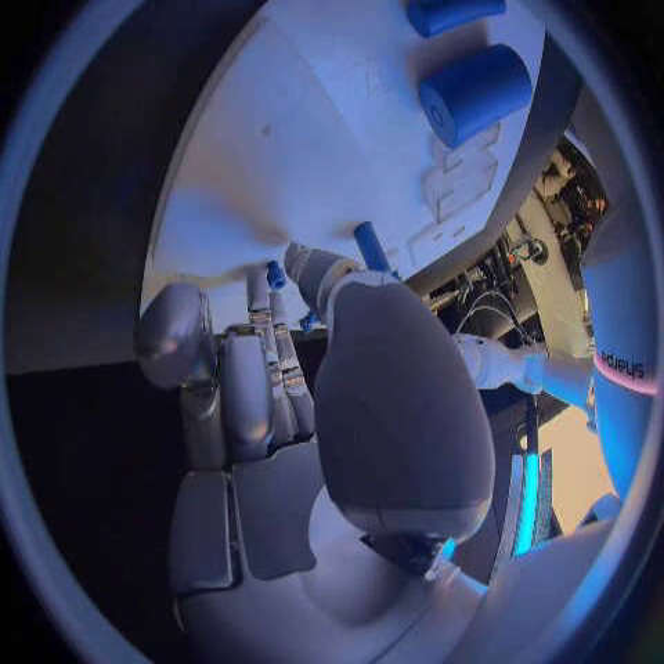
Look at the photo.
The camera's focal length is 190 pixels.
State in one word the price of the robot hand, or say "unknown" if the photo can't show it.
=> Unknown
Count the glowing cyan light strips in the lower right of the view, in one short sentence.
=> There is one glowing cyan light strip.
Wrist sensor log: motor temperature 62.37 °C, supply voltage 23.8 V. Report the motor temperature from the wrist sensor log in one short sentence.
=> The motor temperature is 62.37 °C.
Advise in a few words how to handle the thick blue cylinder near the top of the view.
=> Grip firmly around its curved sides.
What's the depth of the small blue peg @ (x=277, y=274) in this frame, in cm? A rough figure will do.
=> Approx. 12 centimetres.
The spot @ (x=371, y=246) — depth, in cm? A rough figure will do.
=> Approx. 13 centimetres.
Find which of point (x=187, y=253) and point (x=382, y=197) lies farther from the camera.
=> Point (x=382, y=197).
